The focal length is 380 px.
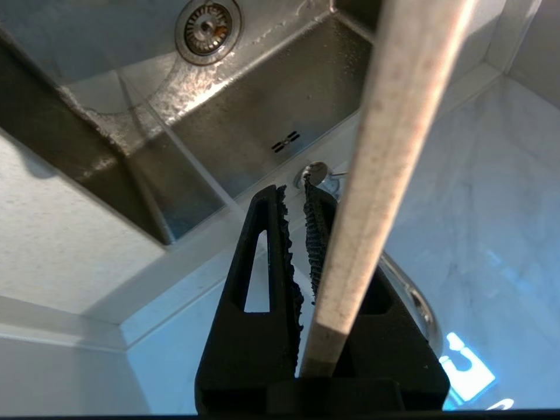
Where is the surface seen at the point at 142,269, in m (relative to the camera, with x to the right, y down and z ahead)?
(-0.206, 0.088, 0.547)

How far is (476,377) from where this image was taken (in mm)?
507

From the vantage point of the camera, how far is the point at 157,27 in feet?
1.73

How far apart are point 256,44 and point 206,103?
13.9cm

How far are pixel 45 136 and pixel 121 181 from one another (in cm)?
18.6

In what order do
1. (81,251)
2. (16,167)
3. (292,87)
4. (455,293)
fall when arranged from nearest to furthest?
(16,167), (81,251), (455,293), (292,87)

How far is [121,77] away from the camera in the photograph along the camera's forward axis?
21.57 inches

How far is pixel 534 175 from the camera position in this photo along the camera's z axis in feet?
2.06

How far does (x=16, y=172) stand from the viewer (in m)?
0.32

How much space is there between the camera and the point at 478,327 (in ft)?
1.77

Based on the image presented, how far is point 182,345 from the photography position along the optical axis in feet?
1.95

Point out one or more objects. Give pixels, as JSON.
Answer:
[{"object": "board", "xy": [392, 146]}]

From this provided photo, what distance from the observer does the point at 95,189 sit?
0.43 meters

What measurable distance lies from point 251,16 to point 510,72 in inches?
19.10

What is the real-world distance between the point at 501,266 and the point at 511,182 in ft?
0.49

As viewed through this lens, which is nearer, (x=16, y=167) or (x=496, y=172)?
(x=16, y=167)

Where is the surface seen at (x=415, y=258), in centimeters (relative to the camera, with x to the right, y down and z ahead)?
(21.0, 7.5, 60.0)

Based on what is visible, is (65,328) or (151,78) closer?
(65,328)
